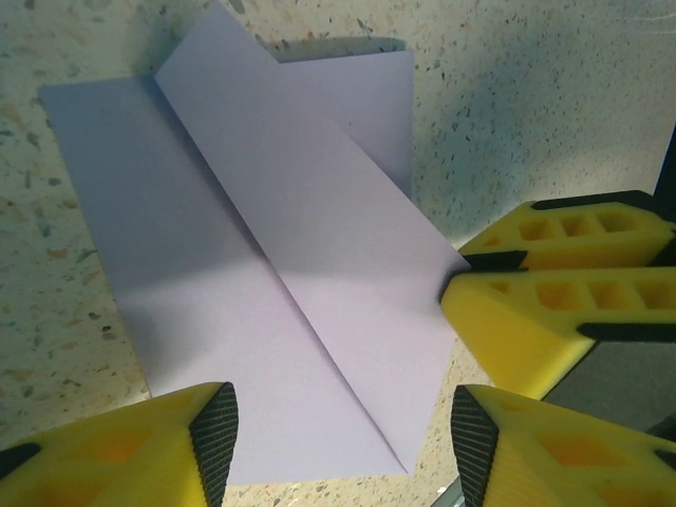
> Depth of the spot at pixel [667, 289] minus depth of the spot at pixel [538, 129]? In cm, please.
-10.7cm
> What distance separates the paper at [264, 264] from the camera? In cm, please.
11.2cm
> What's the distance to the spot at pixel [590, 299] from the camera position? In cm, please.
10.5cm
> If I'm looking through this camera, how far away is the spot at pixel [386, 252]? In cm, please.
11.7cm
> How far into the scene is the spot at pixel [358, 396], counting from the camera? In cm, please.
15.3cm
